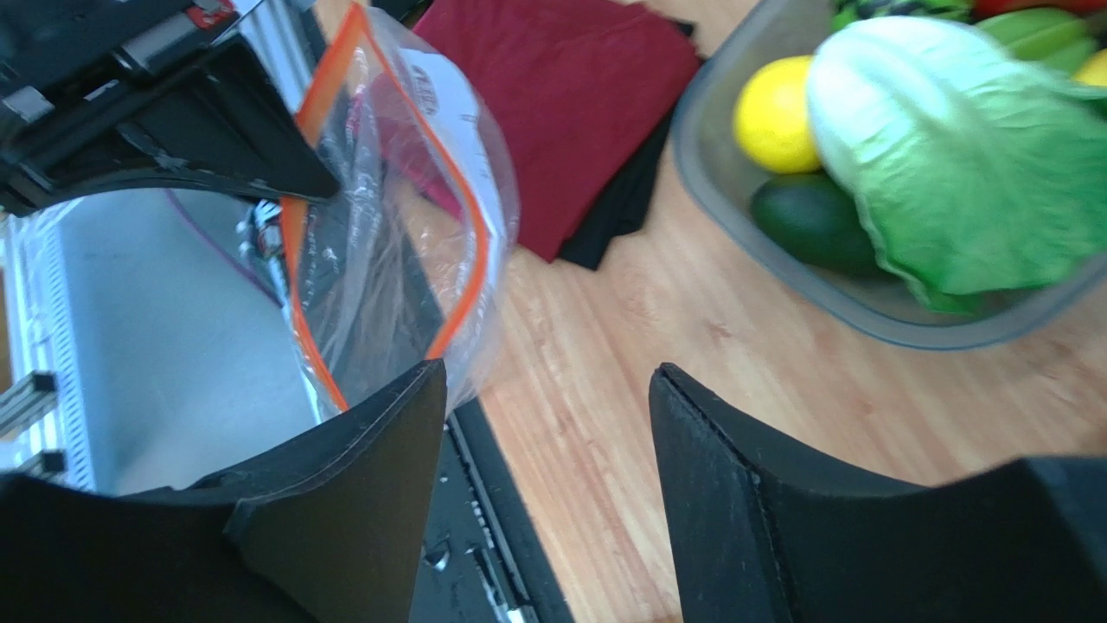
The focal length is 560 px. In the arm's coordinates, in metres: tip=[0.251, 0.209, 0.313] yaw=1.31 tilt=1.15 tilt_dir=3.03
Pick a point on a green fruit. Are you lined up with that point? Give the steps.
Green fruit: at (801, 208)
Where the gripper would land if it went straight down: (678, 422)
Error right in the picture ≈ 0.095 m
Error up in the picture ≈ 0.132 m
Picture right, in the arm's axes = (cos(yaw), sin(yaw)) = (cos(1.31), sin(1.31)) = (0.258, 0.966)
Picture up, in the arm's axes = (-sin(yaw), cos(yaw)) = (-0.966, 0.258)
Move = error right × picture right + error up × picture up = 0.095 × (0.258, 0.966) + 0.132 × (-0.966, 0.258) = (-0.103, 0.126) m
Target = tip + move = (0.251, 0.209) + (-0.103, 0.126) = (0.148, 0.335) m
Length of the move = √((-0.103)² + 0.126²) = 0.163 m
Lined up (within 0.02 m)? 0.163 ≥ 0.02, so no
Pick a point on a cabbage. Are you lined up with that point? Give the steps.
Cabbage: at (958, 132)
Where the gripper would land if it went straight down: (678, 422)
Error right in the picture ≈ 0.163 m
Error up in the picture ≈ 0.131 m
Picture right, in the arm's axes = (cos(yaw), sin(yaw)) = (cos(1.31), sin(1.31)) = (0.258, 0.966)
Picture up, in the arm's axes = (-sin(yaw), cos(yaw)) = (-0.966, 0.258)
Move = error right × picture right + error up × picture up = 0.163 × (0.258, 0.966) + 0.131 × (-0.966, 0.258) = (-0.084, 0.191) m
Target = tip + move = (0.251, 0.209) + (-0.084, 0.191) = (0.167, 0.400) m
Length of the move = √((-0.084)² + 0.191²) = 0.209 m
Lined up (within 0.02 m)? 0.209 ≥ 0.02, so no
